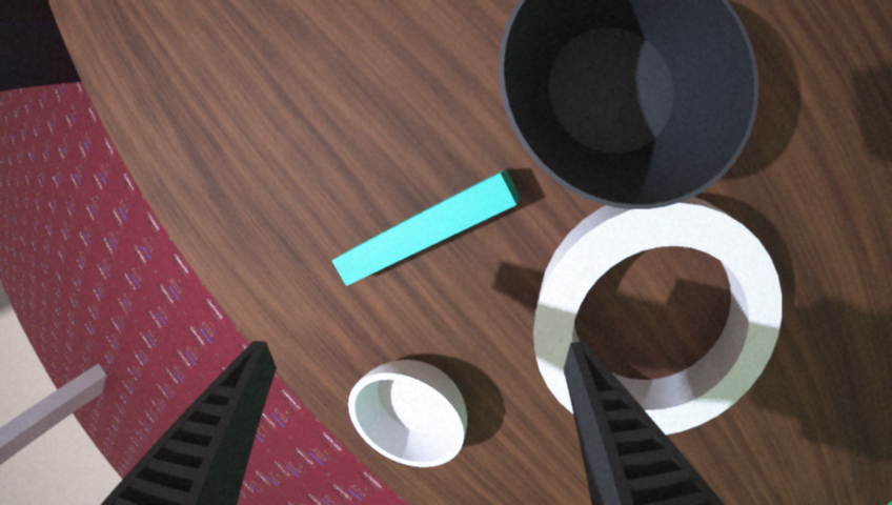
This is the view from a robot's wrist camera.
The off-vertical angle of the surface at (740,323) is 0°.
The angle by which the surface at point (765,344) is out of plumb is 90°.
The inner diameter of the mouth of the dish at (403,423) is 0.057 metres.
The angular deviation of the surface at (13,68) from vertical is 0°.
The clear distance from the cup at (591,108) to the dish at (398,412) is 0.118 metres.
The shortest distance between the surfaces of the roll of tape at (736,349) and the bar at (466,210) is 0.026 metres.
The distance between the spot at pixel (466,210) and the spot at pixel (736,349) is 0.131 metres.
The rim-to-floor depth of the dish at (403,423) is 0.020 metres.
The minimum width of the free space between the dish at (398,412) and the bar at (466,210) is 0.045 metres.
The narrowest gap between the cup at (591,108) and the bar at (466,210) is 0.025 metres.
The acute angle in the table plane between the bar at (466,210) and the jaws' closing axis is 29°.
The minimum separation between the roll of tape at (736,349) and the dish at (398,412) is 0.047 metres.
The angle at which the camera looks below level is 65°.
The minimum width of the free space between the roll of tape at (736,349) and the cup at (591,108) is 0.012 metres.
